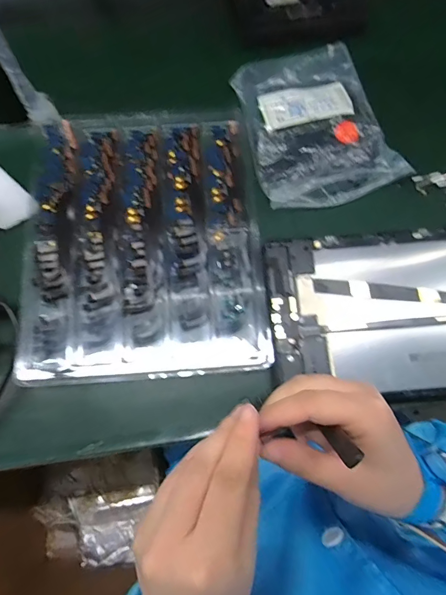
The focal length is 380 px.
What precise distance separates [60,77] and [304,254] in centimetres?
103.7

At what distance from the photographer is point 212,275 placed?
35.4 centimetres

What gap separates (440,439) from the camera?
0.280 meters

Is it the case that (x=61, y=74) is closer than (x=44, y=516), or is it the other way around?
(x=44, y=516)

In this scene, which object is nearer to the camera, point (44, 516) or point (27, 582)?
point (27, 582)

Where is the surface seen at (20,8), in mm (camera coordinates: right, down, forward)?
(-487, -699, 904)

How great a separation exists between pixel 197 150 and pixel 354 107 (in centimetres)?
17.9

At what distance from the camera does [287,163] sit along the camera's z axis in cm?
38.9

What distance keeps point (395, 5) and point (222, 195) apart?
0.870 meters

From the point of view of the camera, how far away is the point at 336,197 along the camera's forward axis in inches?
15.15

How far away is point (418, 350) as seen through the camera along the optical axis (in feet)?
1.072

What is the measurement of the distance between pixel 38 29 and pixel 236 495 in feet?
3.881

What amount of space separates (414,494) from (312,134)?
1.102ft

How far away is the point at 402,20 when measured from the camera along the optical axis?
872 millimetres

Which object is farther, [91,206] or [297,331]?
[91,206]

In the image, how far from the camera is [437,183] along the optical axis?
0.397 metres

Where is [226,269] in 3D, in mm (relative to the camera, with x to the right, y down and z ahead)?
(3, -27, 359)

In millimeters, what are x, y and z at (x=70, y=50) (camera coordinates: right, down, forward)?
(-404, -657, 994)

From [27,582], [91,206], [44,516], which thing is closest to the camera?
[91,206]

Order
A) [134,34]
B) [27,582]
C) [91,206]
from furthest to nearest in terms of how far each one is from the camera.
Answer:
[134,34] > [27,582] > [91,206]

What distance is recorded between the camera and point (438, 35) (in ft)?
2.619

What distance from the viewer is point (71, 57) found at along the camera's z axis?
1.005m

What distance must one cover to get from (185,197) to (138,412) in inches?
8.33
